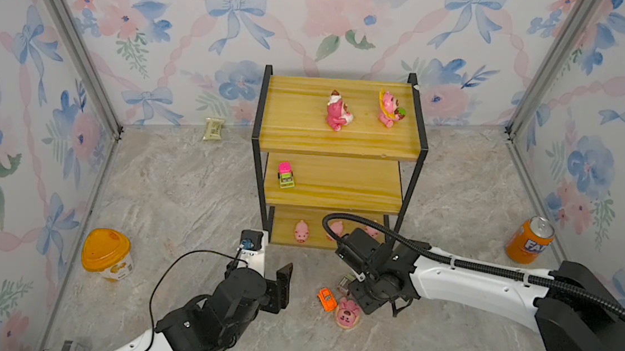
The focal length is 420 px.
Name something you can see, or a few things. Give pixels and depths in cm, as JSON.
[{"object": "pink bear cream toy", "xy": [338, 115], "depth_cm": 72.8}, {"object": "pink bear sunflower toy", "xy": [389, 112], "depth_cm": 72.3}, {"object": "pink green toy car", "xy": [285, 173], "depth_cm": 86.7}, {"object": "small green packet", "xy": [212, 133], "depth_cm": 119.8}, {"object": "orange soda can", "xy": [524, 245], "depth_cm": 90.5}, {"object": "orange lid plastic jar", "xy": [106, 252], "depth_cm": 85.1}]
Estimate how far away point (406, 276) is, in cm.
61.4
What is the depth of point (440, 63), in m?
1.10
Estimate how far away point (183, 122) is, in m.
1.25
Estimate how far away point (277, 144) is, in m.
0.73
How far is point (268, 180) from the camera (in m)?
0.90
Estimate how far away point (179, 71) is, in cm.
111.4
